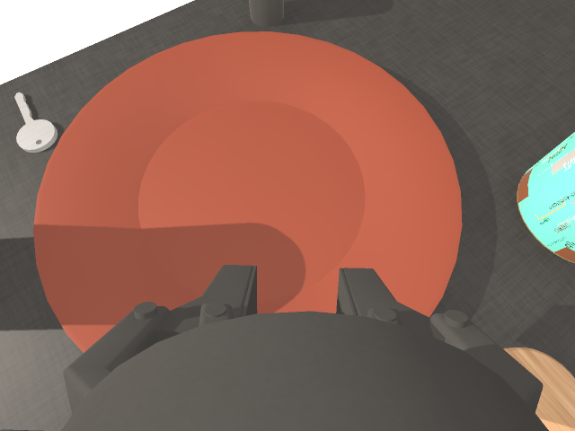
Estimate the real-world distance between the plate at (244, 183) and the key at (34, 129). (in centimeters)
15.5 cm.
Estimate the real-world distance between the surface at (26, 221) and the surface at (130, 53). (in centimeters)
15.0 cm.
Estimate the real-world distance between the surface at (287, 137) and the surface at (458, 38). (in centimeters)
17.2 cm.
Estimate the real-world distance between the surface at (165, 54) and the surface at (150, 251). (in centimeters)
14.6 cm.
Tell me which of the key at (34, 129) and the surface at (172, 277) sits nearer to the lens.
The surface at (172, 277).
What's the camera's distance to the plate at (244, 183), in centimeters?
22.4 cm.
